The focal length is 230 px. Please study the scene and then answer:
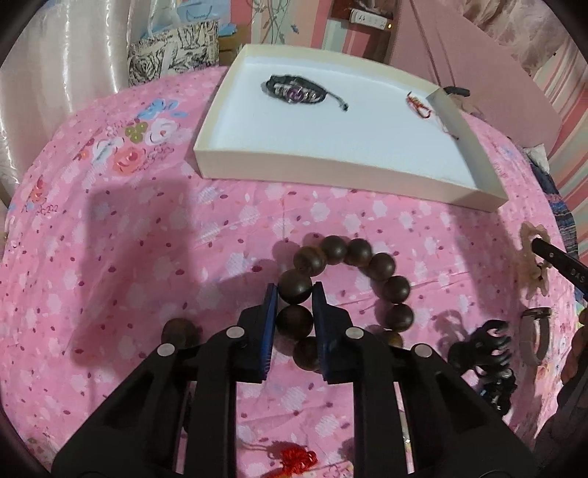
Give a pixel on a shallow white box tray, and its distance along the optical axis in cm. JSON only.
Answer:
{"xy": [330, 174], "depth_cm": 16.6}

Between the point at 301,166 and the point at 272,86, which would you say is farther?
the point at 272,86

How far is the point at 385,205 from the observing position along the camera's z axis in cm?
18.0

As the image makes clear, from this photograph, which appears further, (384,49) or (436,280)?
(384,49)

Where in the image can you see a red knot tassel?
(294, 457)

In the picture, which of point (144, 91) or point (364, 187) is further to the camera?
point (144, 91)

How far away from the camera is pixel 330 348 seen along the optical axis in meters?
0.07

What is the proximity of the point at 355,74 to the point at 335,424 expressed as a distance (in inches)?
16.22

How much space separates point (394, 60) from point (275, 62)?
684mm

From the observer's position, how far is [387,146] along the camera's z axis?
0.21 metres

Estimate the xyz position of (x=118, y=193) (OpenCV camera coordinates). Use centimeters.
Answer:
(-14.8, -3.4, 14.8)

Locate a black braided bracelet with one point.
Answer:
(297, 90)

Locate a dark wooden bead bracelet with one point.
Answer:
(382, 266)

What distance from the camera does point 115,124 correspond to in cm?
18.0

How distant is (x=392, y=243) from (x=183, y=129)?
0.706 ft

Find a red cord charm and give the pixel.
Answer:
(419, 104)

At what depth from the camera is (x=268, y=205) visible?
6.54 inches

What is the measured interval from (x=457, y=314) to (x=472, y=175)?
0.635 feet

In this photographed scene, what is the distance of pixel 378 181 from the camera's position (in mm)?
171

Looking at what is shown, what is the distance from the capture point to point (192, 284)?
13.4 centimetres

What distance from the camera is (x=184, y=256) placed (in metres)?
0.14

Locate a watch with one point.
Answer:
(536, 331)

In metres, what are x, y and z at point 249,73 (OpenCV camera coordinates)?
(-0.060, -0.219, 0.250)
